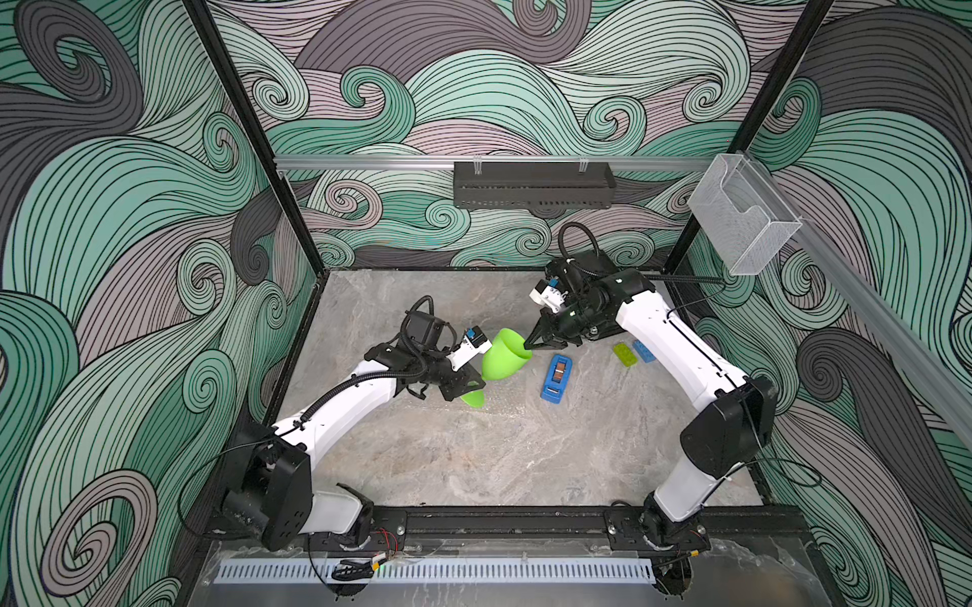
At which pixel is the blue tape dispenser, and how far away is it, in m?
(557, 376), 0.939 m
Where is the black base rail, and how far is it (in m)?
(375, 524), 0.751 m
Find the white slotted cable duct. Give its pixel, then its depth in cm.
(586, 570), 71.0 cm
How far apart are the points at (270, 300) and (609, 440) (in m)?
0.944
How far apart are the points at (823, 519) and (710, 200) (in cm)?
75.6
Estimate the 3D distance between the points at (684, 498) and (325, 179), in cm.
109.7
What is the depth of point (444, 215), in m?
1.133
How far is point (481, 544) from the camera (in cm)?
73.5
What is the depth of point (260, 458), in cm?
46.1
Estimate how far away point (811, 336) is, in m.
0.756
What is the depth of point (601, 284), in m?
0.589
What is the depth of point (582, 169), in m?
0.968
